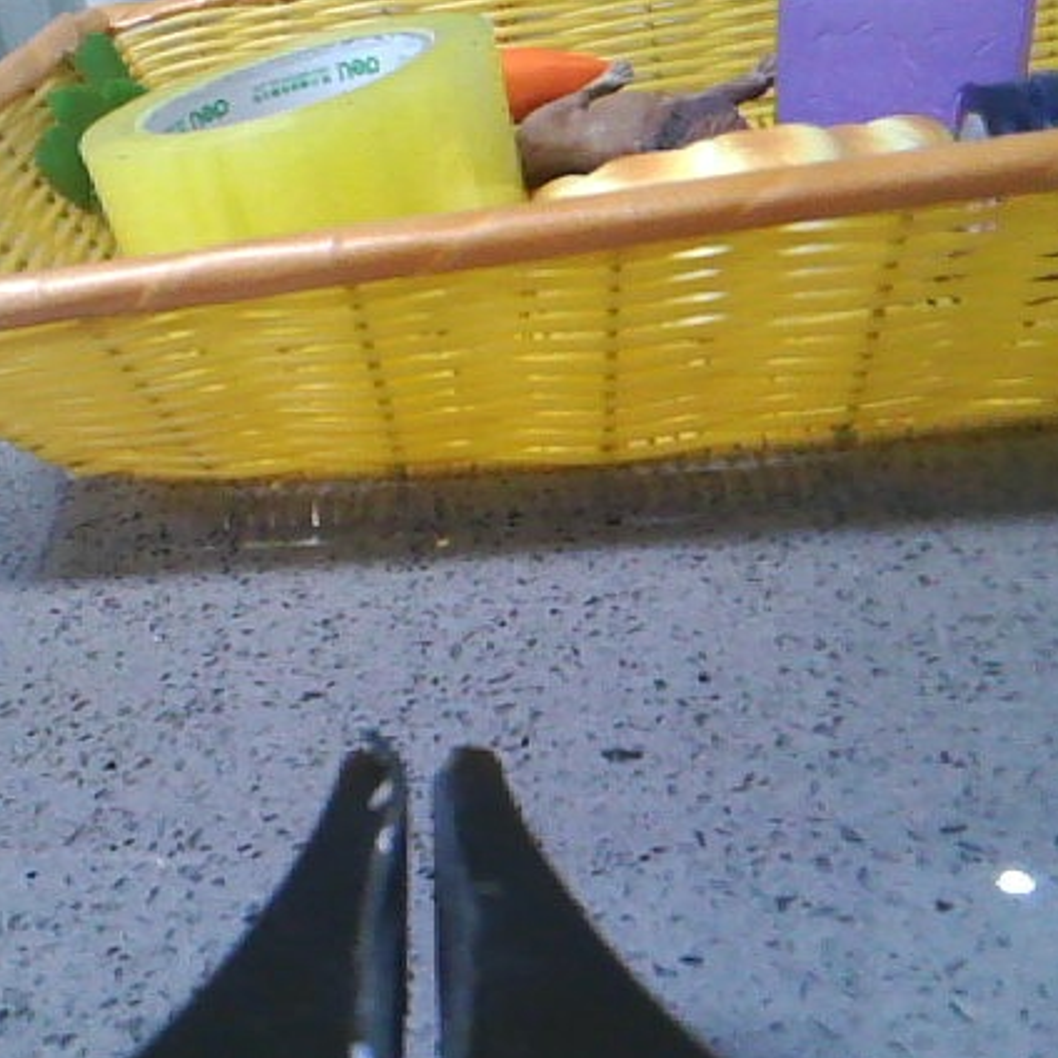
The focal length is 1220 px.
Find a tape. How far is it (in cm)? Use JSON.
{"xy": [308, 135], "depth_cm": 28.0}
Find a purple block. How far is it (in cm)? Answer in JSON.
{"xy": [907, 18], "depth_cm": 32.2}
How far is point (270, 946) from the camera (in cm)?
8.1
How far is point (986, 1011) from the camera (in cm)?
15.0
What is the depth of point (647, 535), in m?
0.24
